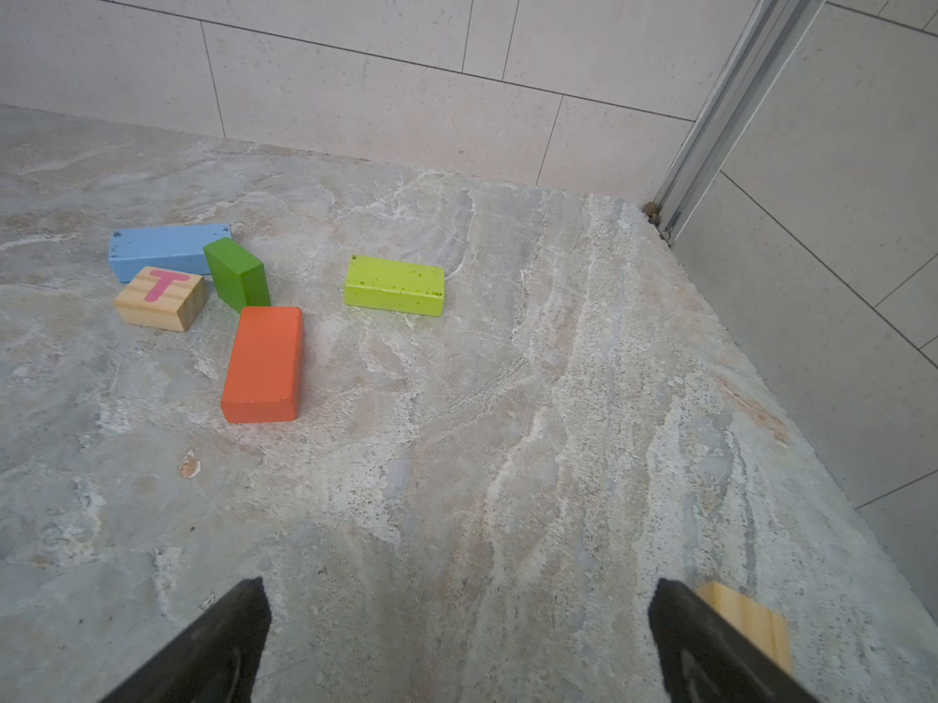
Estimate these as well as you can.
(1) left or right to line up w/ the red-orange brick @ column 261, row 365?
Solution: left
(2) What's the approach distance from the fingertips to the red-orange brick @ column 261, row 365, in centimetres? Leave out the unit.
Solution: 11.1
